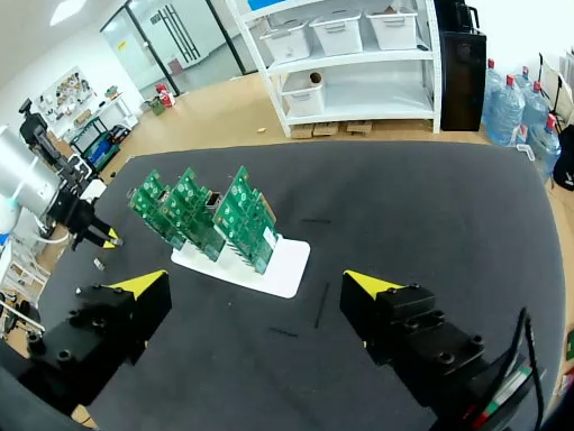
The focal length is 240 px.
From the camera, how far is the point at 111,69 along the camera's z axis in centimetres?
293.9

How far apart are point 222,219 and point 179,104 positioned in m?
3.96

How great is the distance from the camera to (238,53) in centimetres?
286.6

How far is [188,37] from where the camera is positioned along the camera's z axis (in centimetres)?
270.5

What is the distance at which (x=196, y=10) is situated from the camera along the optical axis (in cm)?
227.7

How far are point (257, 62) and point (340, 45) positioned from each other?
21.95 inches

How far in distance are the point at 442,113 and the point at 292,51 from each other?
107.9 cm

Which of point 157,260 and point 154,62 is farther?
point 154,62

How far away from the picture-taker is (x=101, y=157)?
9.334 ft

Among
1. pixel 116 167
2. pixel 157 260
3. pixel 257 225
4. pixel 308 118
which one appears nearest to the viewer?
pixel 257 225

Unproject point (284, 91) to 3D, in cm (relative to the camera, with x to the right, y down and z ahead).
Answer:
(-0.2, -84.5, 146.6)

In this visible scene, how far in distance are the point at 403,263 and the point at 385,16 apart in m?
1.31

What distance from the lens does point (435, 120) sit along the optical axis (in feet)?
4.16

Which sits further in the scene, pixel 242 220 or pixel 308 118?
pixel 308 118

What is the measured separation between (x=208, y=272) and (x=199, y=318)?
7.3 cm

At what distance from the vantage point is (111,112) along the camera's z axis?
3.17 meters

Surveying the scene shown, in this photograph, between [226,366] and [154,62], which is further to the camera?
[154,62]

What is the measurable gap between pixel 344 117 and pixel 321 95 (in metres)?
0.21

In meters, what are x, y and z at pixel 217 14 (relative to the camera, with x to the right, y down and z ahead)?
(-0.912, -2.817, 2.319)

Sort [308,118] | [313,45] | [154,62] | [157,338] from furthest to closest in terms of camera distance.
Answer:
1. [154,62]
2. [308,118]
3. [313,45]
4. [157,338]

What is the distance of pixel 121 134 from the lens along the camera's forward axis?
3.25 meters

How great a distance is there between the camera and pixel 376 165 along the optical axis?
1.195ft

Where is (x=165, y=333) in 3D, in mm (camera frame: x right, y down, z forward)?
(-172, 182, 287)
